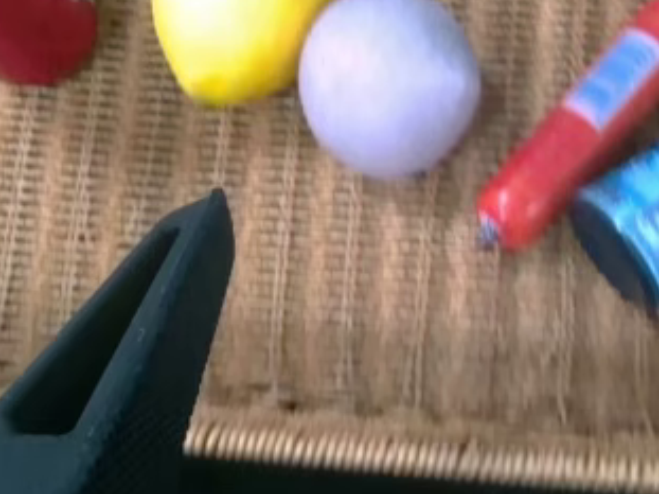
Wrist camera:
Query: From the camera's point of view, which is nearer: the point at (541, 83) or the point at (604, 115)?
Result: The point at (604, 115).
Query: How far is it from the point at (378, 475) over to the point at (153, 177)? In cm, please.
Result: Roughly 15.1 centimetres.
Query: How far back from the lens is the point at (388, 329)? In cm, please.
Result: Roughly 26.6 centimetres.
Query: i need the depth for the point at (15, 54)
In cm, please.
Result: Roughly 28.3 centimetres.
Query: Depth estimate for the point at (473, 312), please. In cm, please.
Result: Roughly 26.2 centimetres.
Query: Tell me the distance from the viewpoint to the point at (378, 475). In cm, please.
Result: Roughly 26.1 centimetres.
